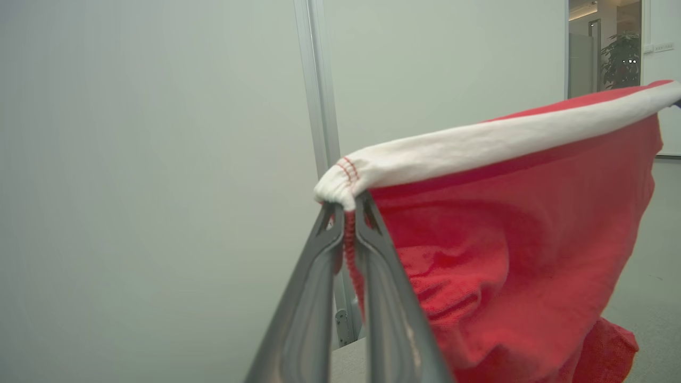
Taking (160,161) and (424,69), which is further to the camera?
(424,69)

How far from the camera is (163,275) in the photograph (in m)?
0.565

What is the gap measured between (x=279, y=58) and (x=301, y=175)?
0.909 feet

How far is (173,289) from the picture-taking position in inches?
22.67

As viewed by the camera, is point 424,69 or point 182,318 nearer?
point 182,318

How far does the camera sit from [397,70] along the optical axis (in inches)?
28.17

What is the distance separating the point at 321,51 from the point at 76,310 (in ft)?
2.585

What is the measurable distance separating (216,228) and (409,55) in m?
0.676

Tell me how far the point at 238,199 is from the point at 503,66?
91.8 centimetres

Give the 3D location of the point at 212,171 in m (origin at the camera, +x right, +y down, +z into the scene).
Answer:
(-0.285, -0.025, 0.575)

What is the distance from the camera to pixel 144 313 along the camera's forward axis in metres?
0.560

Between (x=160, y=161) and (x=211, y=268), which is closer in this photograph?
(x=160, y=161)

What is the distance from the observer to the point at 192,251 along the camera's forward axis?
22.87 inches

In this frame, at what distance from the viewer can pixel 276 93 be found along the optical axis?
602mm

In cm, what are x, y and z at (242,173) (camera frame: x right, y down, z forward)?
(-22.7, -2.1, 59.9)

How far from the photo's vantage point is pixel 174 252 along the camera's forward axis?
568 millimetres

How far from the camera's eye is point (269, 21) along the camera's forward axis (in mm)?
575

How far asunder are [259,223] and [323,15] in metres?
0.527

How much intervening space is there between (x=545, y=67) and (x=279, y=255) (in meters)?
1.111

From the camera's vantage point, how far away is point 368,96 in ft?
2.286

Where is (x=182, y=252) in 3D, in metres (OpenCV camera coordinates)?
(-0.354, 0.158, 0.574)
